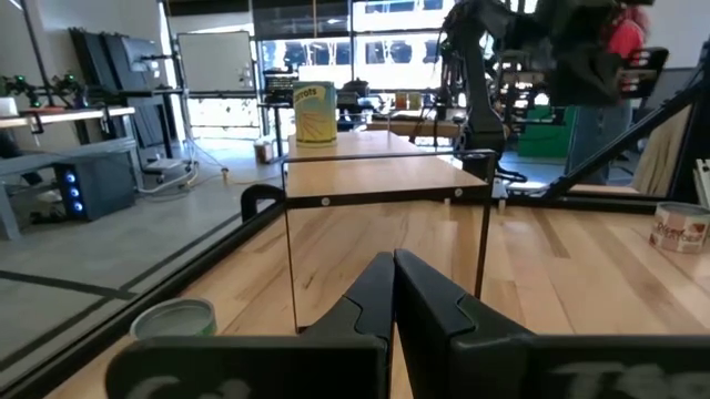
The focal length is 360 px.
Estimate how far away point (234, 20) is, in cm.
437.5
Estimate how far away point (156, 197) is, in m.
3.553
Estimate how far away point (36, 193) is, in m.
3.060
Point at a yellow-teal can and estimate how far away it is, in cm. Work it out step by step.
Pixel: (314, 93)
Endpoints: (295, 114), (335, 114)
Span in the image = 335 - 295 = 40 px
Physical span ~ 6.0 cm
Depth = focal length * physical span / span in the image = 360 * 6.0 / 40 = 54.0 cm
